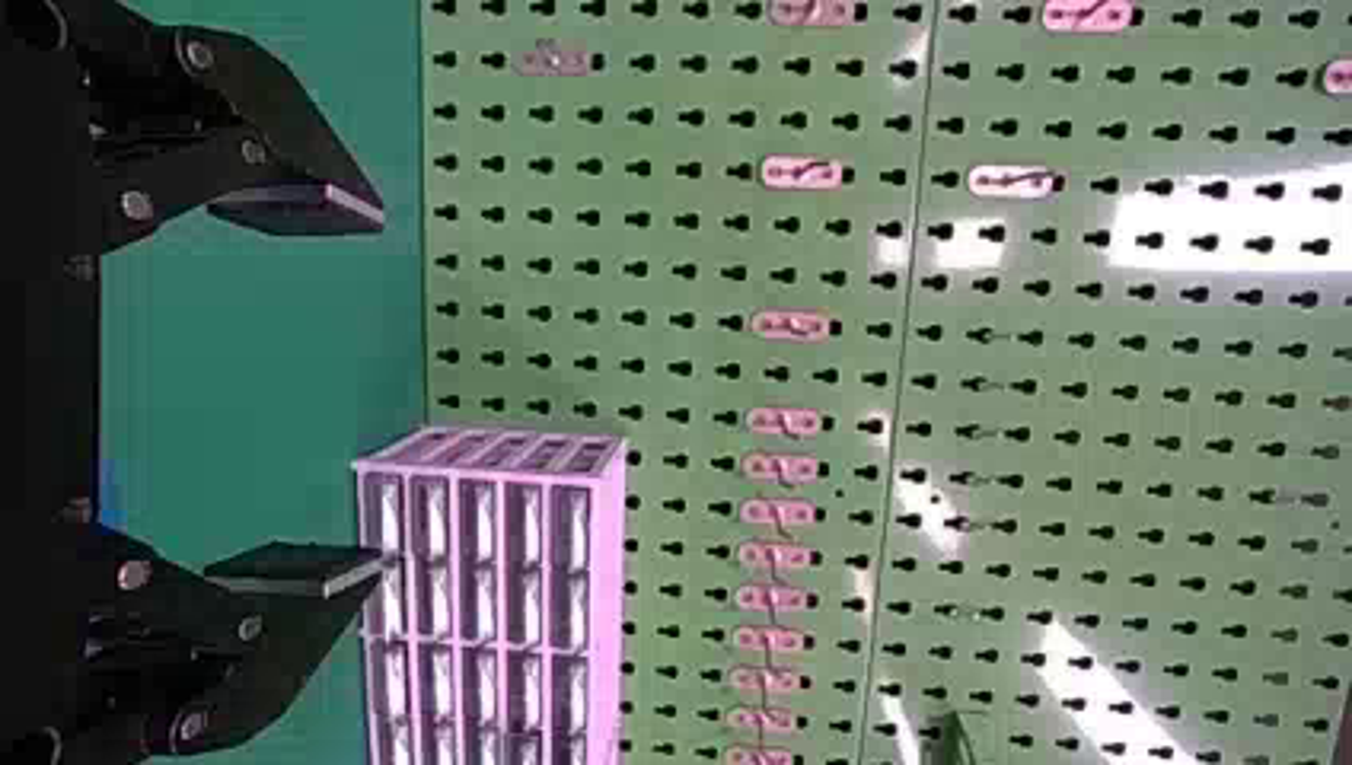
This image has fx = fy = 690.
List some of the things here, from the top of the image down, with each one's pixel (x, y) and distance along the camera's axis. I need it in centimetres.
pink pegboard hook: [546, 58]; 67.3 cm
pink pegboard hook: [782, 173]; 67.1 cm
pink pegboard hook: [1028, 183]; 65.6 cm
pink pegboard hook: [801, 326]; 69.7 cm
green pegboard: [1047, 345]; 68.1 cm
pink pegboard hook: [776, 422]; 71.8 cm
pink pegboard hook: [757, 466]; 72.8 cm
pink pegboard hook: [779, 514]; 73.2 cm
pink pegboard hook: [789, 556]; 74.0 cm
pink pegboard hook: [754, 597]; 75.2 cm
pink drawer organizer: [492, 632]; 61.2 cm
pink pegboard hook: [757, 639]; 75.9 cm
pink pegboard hook: [741, 677]; 76.9 cm
pink pegboard hook: [779, 721]; 77.4 cm

